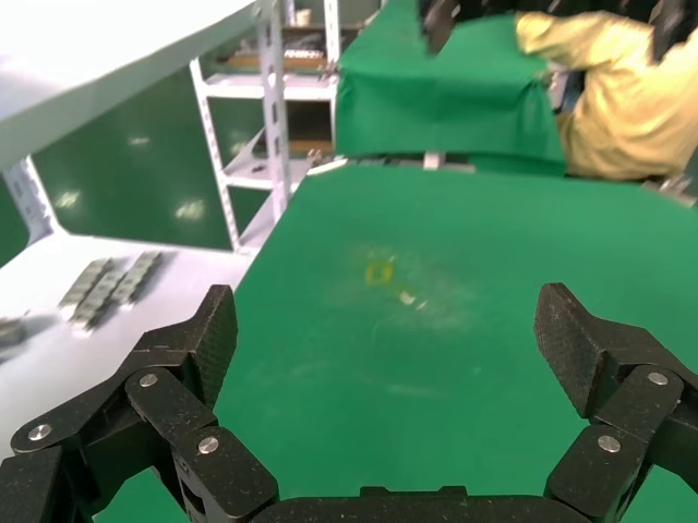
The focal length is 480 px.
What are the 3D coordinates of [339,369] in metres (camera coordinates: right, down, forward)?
(-0.009, 0.104, 0.454)

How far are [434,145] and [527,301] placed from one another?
0.89 metres

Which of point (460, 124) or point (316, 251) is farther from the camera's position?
point (460, 124)

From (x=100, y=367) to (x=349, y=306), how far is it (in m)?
0.33

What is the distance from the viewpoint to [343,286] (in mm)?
549

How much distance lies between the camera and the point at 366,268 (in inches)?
22.66

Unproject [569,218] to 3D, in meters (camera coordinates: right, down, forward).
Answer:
(0.310, -0.060, 0.662)

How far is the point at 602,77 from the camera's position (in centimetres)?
120.3

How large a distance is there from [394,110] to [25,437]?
4.272 feet

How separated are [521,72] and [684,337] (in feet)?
3.07

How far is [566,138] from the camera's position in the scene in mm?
1329

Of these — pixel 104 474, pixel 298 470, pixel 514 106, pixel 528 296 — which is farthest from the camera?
pixel 514 106

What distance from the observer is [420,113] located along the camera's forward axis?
1.29 meters

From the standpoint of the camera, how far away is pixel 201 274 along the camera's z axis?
0.74m

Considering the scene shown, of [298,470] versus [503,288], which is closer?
[298,470]

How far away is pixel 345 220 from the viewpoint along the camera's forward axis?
2.148 ft

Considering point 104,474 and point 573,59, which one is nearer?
point 104,474

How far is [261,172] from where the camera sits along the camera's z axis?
165.1 centimetres

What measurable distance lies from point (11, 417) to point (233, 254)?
36.6 cm

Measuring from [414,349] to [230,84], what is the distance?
4.060 ft

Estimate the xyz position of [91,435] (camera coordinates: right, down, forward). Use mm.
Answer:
(-52, 35, 96)

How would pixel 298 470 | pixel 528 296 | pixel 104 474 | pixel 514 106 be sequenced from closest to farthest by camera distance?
1. pixel 104 474
2. pixel 298 470
3. pixel 528 296
4. pixel 514 106

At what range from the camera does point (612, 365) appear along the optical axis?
114 mm
